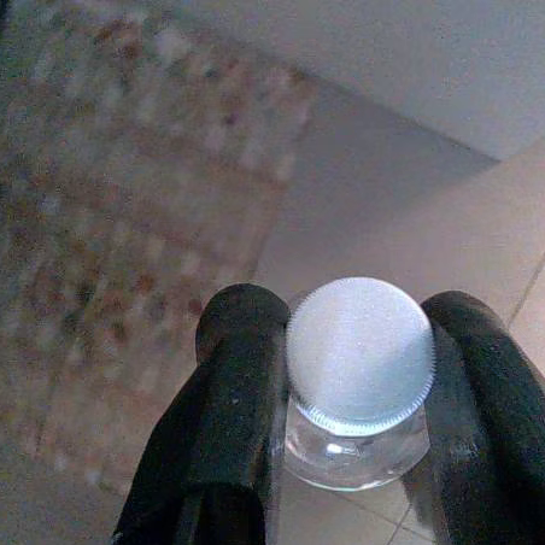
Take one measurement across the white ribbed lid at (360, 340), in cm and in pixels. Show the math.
True span ≈ 2.8 cm
Edges: (360, 277), (360, 435)
Apparent span = 435 - 277 = 158 px
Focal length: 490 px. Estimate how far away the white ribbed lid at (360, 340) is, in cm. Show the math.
Distance from the camera = focal length × true span / apparent span = 490 × 2.8 / 158 = 8.7 cm
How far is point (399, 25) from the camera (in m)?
0.41
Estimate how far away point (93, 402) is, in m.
0.72
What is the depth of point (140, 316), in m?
0.71
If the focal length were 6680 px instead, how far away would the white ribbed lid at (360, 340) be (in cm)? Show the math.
Distance from the camera = focal length × true span / apparent span = 6680 × 2.8 / 158 = 118.4 cm
